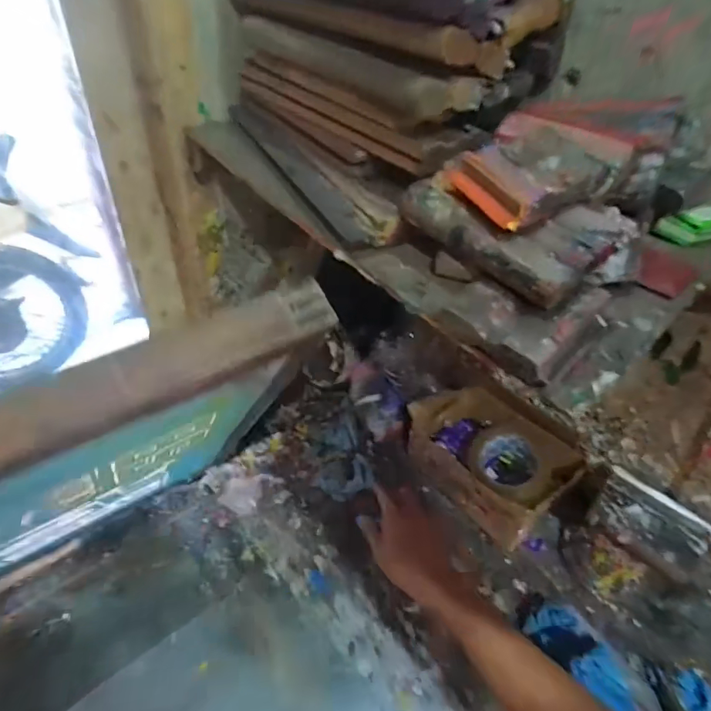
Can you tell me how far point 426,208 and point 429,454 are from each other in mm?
421

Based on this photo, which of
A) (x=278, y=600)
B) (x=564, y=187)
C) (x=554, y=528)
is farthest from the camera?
(x=554, y=528)

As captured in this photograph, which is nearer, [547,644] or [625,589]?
[547,644]

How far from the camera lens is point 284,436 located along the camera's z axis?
805 mm

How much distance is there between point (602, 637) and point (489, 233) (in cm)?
50.4

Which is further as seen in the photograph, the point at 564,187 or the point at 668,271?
the point at 668,271

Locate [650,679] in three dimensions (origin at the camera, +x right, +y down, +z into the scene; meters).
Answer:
(0.322, 0.354, 0.518)

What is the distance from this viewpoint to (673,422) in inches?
22.16

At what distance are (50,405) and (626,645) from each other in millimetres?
647

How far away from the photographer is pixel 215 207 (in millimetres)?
670

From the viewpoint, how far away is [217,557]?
0.625m

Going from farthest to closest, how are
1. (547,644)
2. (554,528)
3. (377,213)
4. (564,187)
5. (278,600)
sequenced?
(554,528)
(278,600)
(547,644)
(377,213)
(564,187)

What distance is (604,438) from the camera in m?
0.637

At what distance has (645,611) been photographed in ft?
1.894

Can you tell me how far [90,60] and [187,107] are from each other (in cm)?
12.3

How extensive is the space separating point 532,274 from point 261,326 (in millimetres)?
189

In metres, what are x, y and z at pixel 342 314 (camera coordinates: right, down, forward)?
(-0.024, -0.074, 0.853)

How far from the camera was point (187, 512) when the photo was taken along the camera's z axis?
67.9 cm

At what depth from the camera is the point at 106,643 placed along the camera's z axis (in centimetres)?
54.6

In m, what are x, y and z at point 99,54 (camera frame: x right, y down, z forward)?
(-0.304, -0.357, 0.561)

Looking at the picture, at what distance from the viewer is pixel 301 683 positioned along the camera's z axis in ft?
1.689

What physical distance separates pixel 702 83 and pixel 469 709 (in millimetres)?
654

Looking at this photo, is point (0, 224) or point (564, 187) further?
point (0, 224)
